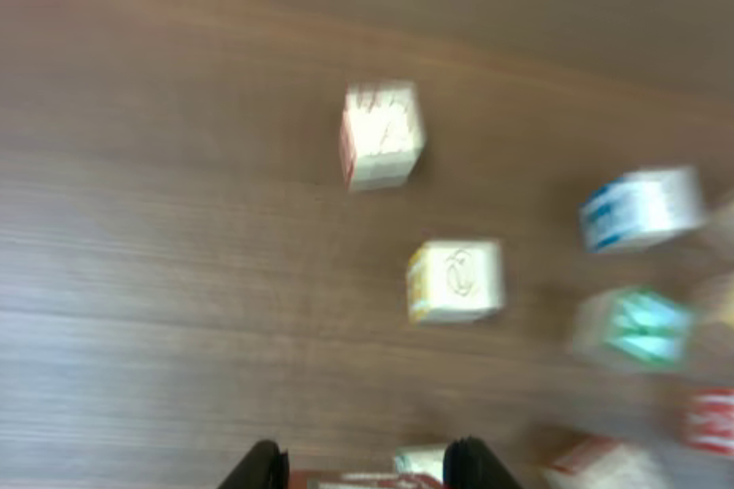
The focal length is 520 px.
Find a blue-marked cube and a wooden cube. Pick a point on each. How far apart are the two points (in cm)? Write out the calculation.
Blue-marked cube: pixel (646, 208), depth ≈ 25.8 cm
Wooden cube: pixel (382, 140), depth ≈ 24.6 cm
Offset in the image plane ≈ 13.7 cm
Depth offset = 25.8 - 24.6 = 1.2 cm
Distance = √(offset in the image plane² + depth offset²) = √(13.7² + 1.2²) = 13.8 cm
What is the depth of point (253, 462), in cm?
8.2
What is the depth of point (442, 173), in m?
0.281
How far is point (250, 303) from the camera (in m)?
0.250
